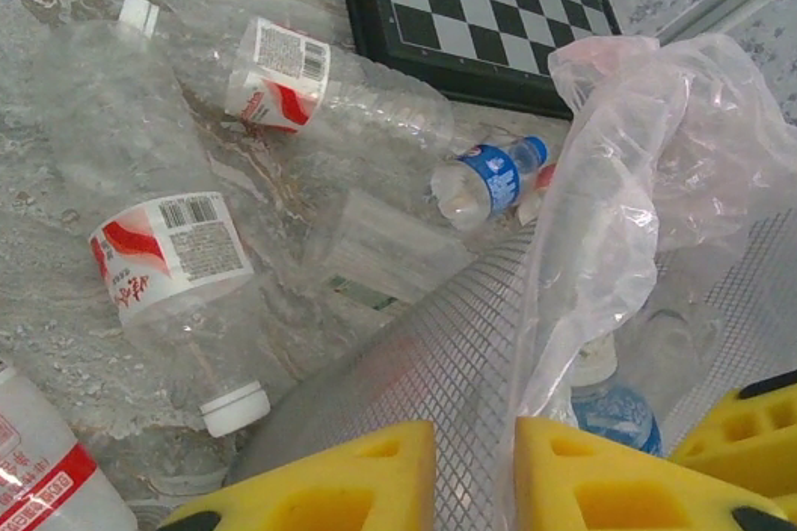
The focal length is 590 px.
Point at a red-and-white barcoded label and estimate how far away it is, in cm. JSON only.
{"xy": [166, 246], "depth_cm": 28.6}
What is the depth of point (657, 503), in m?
0.068
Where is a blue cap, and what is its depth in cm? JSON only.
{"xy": [533, 141], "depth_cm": 52.2}
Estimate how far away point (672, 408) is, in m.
0.267
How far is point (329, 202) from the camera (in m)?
0.427
